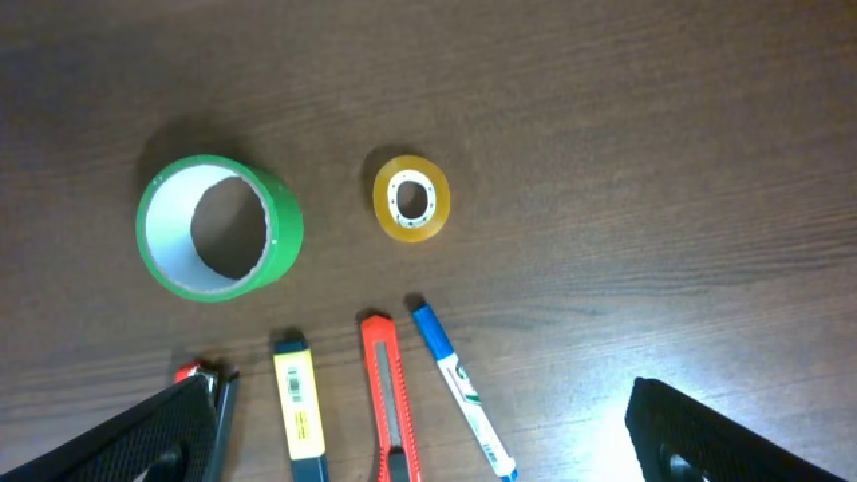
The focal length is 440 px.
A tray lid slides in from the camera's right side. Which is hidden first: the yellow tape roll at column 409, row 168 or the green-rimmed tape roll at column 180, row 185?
The yellow tape roll.
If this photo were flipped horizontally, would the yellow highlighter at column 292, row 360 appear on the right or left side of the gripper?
Right.
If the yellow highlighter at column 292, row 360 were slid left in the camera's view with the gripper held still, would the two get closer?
No.
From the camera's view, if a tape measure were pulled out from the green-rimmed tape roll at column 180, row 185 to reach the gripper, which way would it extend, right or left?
Right.
